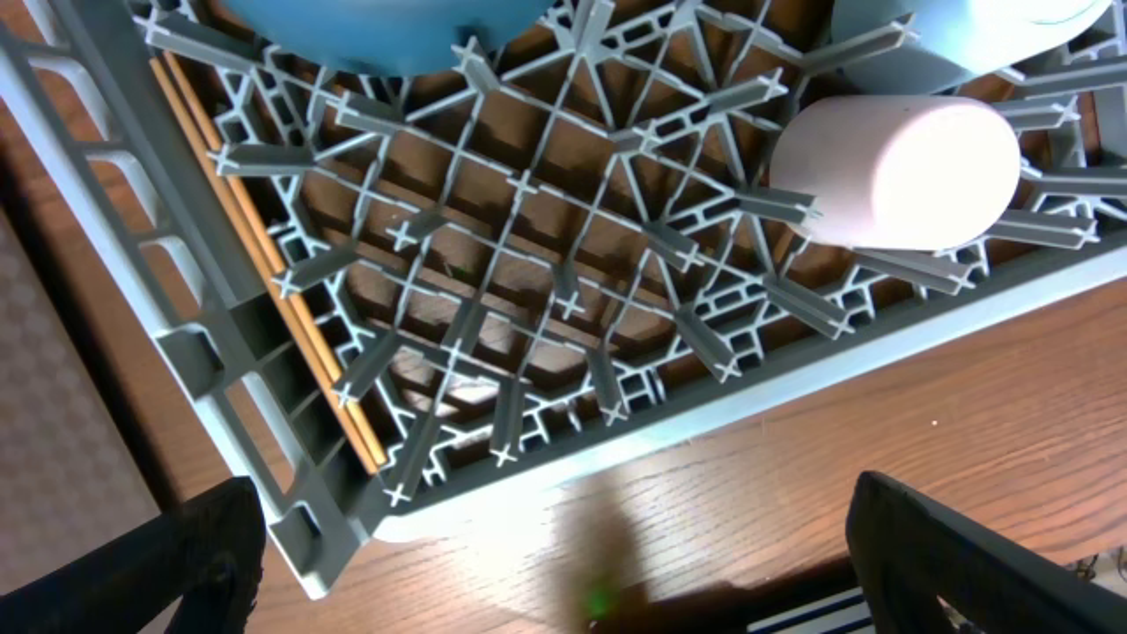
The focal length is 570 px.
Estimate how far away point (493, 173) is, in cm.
31.1
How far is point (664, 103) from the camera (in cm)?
29.9
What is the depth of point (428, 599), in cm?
38.3
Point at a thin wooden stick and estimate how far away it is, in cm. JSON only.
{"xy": [236, 201], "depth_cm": 29.1}
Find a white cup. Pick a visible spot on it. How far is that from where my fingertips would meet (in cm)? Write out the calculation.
Where the fingertips would meet: at (556, 524), depth ≈ 9.5 cm
White cup: at (906, 161), depth ≈ 21.3 cm
Forward = object depth − fingertip depth = 21.3 − 9.5 = 11.8 cm
Right of the fingertips ≈ 13.1 cm
Down from the fingertips ≈ -9.3 cm
Straight-line distance = √(forward² + right² + down²) = √(11.8² + 13.1² + (-9.3)²) = 19.9 cm
